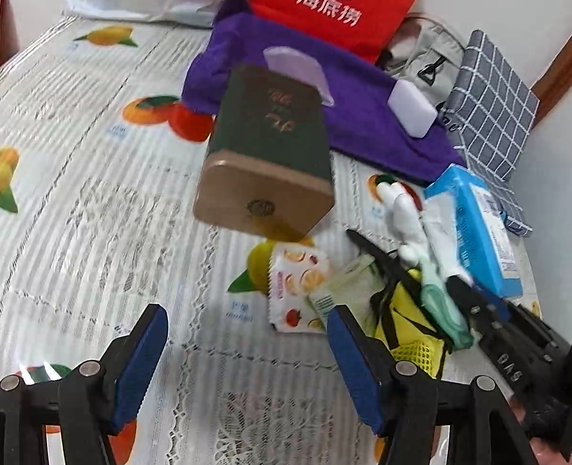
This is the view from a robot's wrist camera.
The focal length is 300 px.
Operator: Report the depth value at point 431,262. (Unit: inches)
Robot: 8.9 inches
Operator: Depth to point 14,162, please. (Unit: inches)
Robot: 5.9 inches
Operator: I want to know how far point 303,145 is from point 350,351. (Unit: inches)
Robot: 5.1 inches
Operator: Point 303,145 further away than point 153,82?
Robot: nope
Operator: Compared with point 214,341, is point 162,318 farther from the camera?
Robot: nope
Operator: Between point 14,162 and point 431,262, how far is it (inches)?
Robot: 13.6 inches
